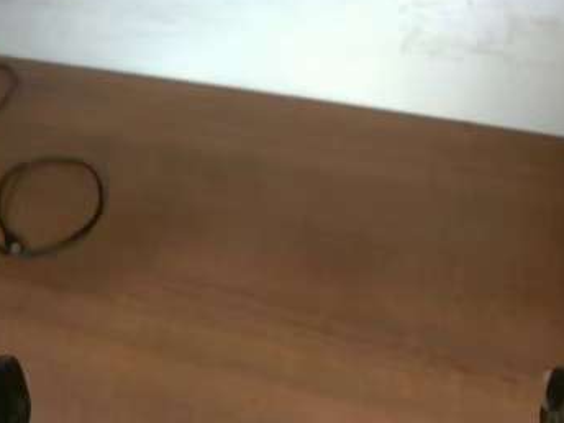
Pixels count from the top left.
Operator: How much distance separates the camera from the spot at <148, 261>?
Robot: 698 mm.
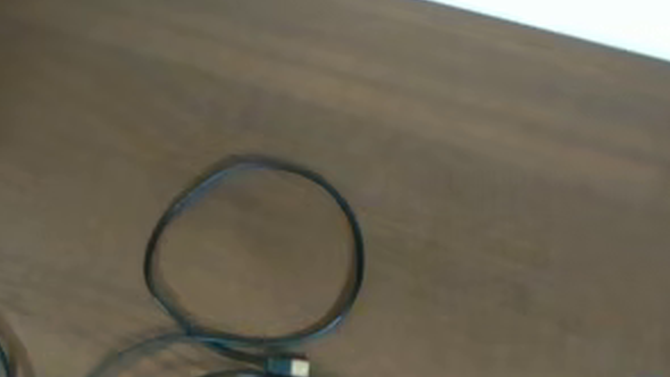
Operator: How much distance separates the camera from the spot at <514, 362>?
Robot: 588 mm.
